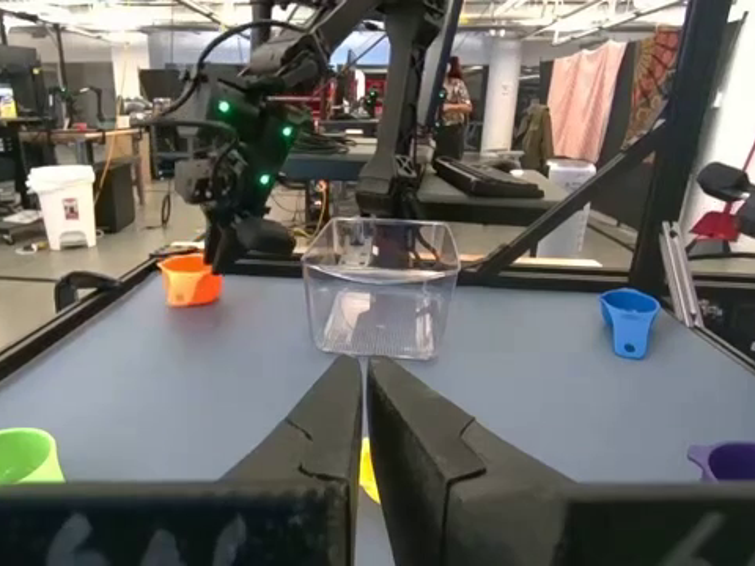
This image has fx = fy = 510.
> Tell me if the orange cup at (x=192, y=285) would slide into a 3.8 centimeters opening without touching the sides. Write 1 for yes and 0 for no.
0
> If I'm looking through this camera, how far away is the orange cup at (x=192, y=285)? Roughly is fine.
0.66 meters
